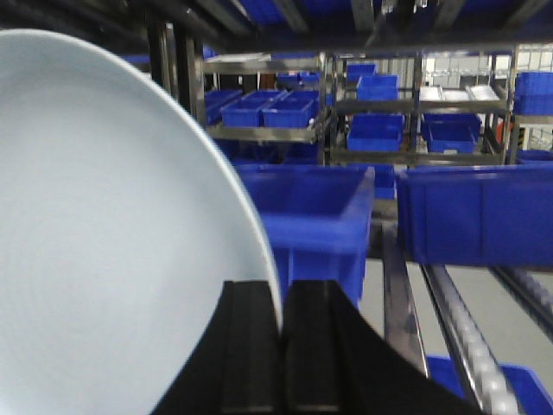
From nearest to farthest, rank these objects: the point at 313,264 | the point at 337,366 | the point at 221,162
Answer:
the point at 337,366
the point at 221,162
the point at 313,264

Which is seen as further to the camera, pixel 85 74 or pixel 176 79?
pixel 176 79

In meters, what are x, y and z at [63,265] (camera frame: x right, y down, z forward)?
(-0.086, 0.029, 0.173)

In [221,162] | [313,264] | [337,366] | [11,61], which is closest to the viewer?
[337,366]

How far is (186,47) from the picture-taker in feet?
3.061

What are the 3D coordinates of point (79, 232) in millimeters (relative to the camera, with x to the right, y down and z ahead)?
(-79, 16, 171)

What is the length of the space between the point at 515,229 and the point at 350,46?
524 millimetres

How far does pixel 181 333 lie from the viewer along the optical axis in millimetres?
160

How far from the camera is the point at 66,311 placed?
0.569 feet

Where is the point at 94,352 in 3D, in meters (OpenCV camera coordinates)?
(-0.072, 0.063, 0.170)

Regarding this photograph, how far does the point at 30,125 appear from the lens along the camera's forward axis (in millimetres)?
170

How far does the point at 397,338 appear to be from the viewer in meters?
0.490

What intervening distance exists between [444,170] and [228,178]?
0.795 meters

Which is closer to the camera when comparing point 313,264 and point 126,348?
point 126,348

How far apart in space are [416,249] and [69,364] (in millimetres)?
756

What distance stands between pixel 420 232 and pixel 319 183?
0.245 m

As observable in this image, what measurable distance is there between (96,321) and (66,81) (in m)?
0.093

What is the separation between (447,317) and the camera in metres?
0.607

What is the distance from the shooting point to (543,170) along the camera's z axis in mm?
769

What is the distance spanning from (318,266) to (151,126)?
0.558 ft

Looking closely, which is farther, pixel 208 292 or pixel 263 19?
pixel 263 19

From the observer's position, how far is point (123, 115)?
155 millimetres

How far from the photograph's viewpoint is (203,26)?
882mm
